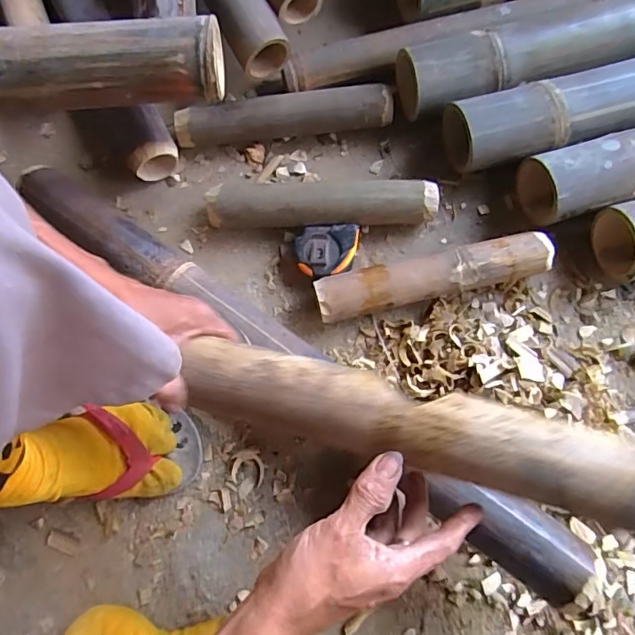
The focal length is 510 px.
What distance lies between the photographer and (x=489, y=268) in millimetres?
520

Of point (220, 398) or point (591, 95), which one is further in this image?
point (591, 95)

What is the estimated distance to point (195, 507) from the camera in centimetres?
52.9

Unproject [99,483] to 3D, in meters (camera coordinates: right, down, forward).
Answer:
(-0.200, 0.151, 0.480)

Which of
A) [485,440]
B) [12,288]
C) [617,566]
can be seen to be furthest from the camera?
[617,566]

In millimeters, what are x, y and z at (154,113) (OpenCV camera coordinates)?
(-184, -231, 560)

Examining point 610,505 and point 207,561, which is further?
point 207,561

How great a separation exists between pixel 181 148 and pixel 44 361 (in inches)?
16.71

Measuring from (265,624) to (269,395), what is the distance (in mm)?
139

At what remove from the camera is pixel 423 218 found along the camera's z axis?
0.552 metres

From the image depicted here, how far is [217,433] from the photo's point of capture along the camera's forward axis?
21.43 inches

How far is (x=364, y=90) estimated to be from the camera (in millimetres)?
561

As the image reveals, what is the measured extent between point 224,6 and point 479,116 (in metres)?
0.294

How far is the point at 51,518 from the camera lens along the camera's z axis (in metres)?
0.525

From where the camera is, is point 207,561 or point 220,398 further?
point 207,561

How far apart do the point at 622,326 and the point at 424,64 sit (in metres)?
0.350

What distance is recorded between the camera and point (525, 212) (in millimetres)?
557

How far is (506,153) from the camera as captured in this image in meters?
0.526

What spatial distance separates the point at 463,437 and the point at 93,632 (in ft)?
1.222

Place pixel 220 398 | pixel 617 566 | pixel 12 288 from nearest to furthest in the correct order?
pixel 12 288
pixel 220 398
pixel 617 566

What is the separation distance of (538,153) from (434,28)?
7.39 inches

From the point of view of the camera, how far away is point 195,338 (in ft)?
1.329

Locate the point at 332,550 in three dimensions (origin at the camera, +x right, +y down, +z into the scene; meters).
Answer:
(0.008, 0.131, 0.301)
